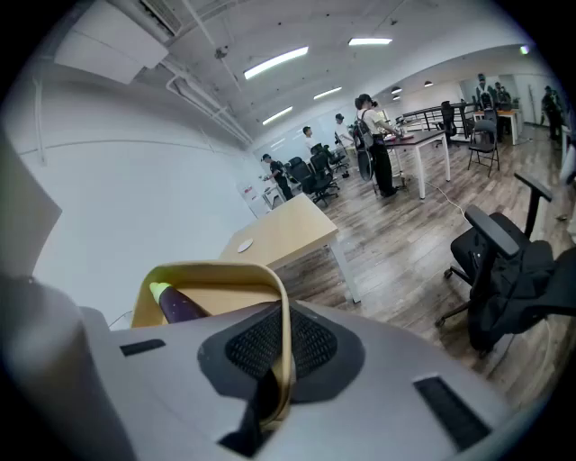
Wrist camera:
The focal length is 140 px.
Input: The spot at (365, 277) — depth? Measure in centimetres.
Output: About 105.1 centimetres
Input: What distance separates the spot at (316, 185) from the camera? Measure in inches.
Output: About 101.8 inches
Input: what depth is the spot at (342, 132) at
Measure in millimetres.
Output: About 2866 millimetres
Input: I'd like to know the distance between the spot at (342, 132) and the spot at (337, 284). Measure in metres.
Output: About 3.550 metres
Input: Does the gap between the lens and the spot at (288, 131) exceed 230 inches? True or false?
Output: False
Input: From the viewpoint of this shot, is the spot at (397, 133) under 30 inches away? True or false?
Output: False
